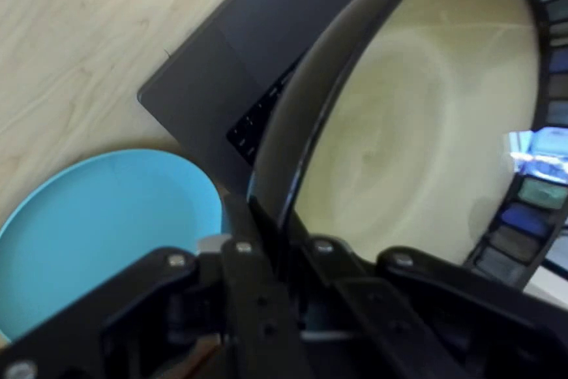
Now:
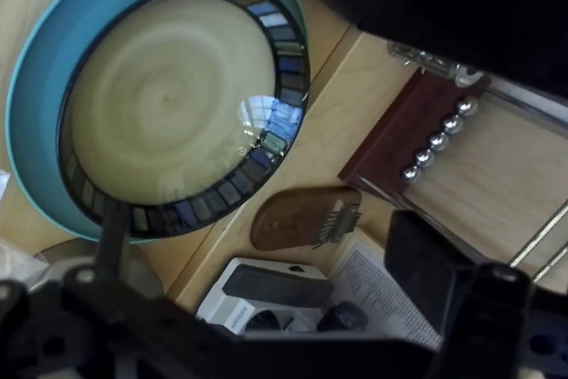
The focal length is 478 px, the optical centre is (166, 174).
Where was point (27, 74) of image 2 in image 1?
[16, 219]
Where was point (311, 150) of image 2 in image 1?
hidden
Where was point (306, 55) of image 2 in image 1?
hidden
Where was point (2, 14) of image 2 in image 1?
[12, 178]
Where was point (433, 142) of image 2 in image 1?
hidden
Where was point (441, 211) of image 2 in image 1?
hidden
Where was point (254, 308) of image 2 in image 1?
out of view
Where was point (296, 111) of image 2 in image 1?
hidden
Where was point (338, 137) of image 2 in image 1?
hidden
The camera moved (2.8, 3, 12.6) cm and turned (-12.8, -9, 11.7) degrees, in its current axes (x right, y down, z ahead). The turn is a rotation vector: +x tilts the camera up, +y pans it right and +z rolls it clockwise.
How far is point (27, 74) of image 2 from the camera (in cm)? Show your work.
Match in image 1: (16, 219)
Lens distortion: small
Without the rotation = (16, 219) rotated by (12.8, 9, -11.7) degrees = (96, 134)
Shift in x = 96 - 27 = 69 px
Pixels from centre = 96 - 166 = -70 px
Depth = (focal length * move right - pixels from centre * move ahead) / shift = (478 * 2.8 - (-70) * 12.6) / 69 = (1338.4 - (-882)) / 69 = 2220.4 / 69 = 32.2 cm
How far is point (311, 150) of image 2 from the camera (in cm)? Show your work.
Match in image 1: hidden, so can't triangulate
Estimated depth ~ 49.9 cm
